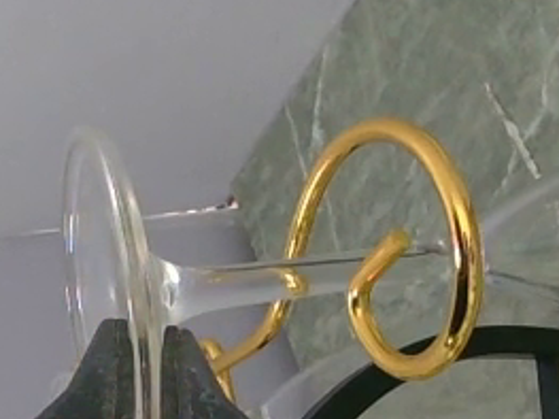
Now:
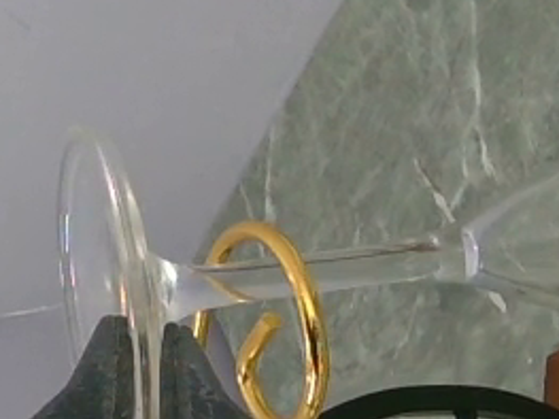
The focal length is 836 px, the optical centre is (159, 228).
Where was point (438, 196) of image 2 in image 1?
[511, 125]
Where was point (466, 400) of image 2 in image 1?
[551, 344]
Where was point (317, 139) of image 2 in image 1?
[376, 60]
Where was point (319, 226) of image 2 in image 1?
[372, 153]
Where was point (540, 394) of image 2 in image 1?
out of view
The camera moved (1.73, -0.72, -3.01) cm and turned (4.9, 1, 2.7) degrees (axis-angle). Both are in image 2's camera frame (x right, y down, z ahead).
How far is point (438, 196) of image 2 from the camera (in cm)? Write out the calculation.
Match in image 1: (511, 125)
Lens distortion: small
Without the rotation = (511, 125) rotated by (-4.9, -1, -2.7) degrees = (488, 182)
Parallax in x = 488 − 438 = 50 px
Pixels from centre = 488 − 159 = 329 px
Depth = (focal length × move right − pixels from centre × move ahead) / parallax = (836 × 1.73 − 329 × (-3.01)) / 50 = (1446.28 − (-990.29)) / 50 = 2436.57 / 50 = 48.7 cm
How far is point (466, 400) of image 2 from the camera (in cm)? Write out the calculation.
Match in image 1: (551, 344)
Lens distortion: small
Without the rotation = (551, 344) rotated by (-4.9, -1, -2.7) degrees = (546, 398)
Parallax in x = 546 − 466 = 80 px
Pixels from centre = 546 − 159 = 387 px
Depth = (focal length × move right − pixels from centre × move ahead) / parallax = (836 × 1.73 − 387 × (-3.01)) / 80 = (1446.28 − (-1164.87)) / 80 = 2611.15 / 80 = 32.6 cm
